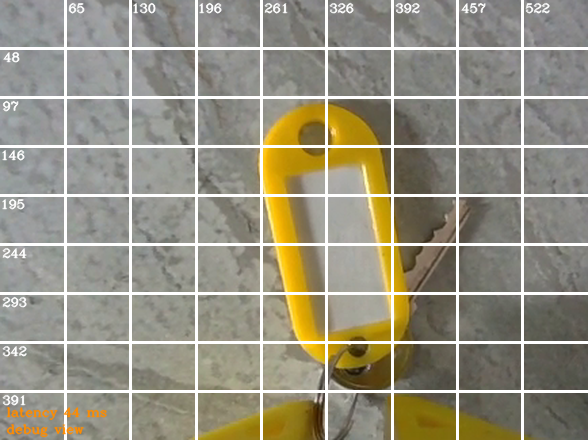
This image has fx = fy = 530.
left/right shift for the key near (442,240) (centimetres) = 1.8 to the right
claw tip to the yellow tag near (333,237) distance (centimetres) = 3.3
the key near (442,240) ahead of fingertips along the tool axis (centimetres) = 2.2
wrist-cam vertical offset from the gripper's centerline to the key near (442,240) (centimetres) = 2.5 up
